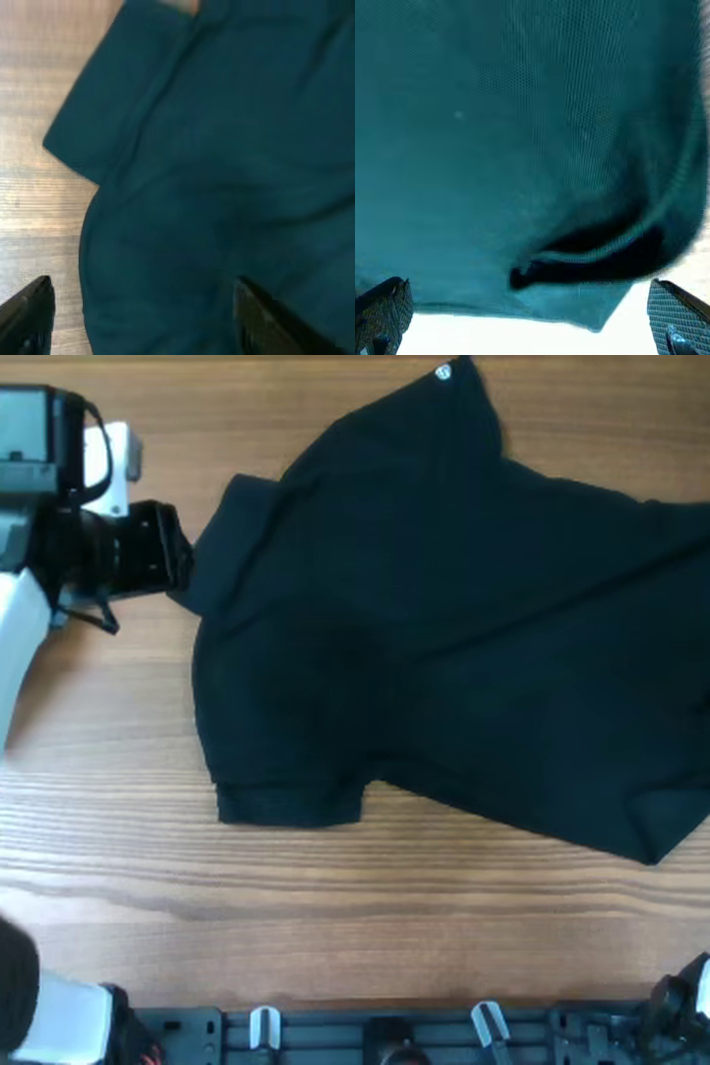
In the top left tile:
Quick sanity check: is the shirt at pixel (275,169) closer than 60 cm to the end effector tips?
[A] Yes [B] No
[A]
